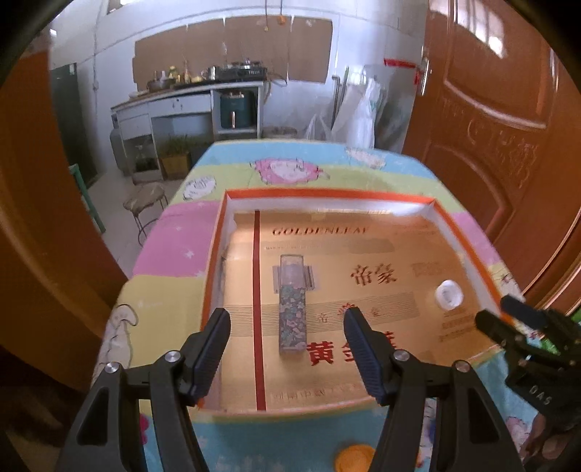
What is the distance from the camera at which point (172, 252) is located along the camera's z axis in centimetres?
21.8

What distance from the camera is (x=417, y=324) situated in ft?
0.572

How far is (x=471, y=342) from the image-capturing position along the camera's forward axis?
0.517ft

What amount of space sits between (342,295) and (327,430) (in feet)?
0.378

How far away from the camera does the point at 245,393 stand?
134mm

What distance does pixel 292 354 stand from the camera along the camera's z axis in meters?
0.157

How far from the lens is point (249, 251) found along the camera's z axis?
221mm

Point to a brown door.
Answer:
(490, 127)

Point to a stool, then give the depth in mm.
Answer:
(145, 198), 954 mm

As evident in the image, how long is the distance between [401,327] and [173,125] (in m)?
2.053

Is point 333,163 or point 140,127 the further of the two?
point 140,127

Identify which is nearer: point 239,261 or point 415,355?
point 415,355

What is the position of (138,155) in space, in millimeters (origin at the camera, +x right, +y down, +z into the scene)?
(-1286, -846, 1455)

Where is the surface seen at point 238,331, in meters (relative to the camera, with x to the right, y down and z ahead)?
(-0.040, 0.061, 0.166)

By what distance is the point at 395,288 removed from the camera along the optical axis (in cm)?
19.8

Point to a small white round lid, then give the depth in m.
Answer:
[449, 295], 0.181 m

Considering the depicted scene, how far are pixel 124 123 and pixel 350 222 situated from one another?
189.6 cm

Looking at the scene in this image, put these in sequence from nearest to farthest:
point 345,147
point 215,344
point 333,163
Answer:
point 215,344 → point 333,163 → point 345,147

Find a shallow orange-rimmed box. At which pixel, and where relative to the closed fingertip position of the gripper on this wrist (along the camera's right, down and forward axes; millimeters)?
(327,194), offset (48, -107, 135)

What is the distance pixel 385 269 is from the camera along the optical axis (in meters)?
0.212

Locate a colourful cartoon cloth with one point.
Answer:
[291, 171]

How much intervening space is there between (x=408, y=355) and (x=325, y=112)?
205.0 centimetres
